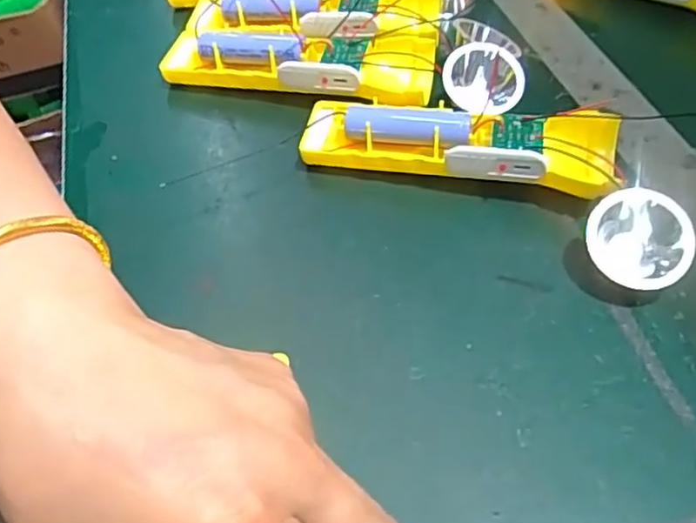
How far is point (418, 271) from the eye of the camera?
12.24 inches

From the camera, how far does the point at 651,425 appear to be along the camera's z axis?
265 millimetres

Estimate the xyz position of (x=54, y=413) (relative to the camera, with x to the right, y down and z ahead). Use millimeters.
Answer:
(-72, 37, 161)

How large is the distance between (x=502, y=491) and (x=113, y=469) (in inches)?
6.01

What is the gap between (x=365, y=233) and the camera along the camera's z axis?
326 millimetres

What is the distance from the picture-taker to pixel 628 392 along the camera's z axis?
0.898 ft

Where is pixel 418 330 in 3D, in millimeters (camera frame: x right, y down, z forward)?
(31, 30, 293)

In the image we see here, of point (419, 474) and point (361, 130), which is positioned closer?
point (419, 474)

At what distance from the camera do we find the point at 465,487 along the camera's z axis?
0.829 ft

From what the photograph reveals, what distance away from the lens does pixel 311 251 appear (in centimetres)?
32.4

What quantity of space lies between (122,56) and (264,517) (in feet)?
1.166

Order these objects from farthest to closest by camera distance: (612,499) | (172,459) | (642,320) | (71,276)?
(642,320), (612,499), (71,276), (172,459)

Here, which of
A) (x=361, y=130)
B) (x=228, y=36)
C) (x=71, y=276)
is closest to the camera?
(x=71, y=276)

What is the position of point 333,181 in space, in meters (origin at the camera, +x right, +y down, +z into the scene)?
(-0.008, -0.044, 0.350)

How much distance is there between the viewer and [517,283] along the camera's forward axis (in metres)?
0.307

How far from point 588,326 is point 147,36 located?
34.6 cm

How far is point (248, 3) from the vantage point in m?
0.407

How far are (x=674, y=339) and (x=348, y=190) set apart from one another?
17.1 cm

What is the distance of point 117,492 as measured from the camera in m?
0.155

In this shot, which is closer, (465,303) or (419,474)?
(419,474)

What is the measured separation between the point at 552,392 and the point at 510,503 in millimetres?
51

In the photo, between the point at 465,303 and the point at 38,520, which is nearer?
the point at 38,520

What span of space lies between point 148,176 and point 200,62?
0.088 m
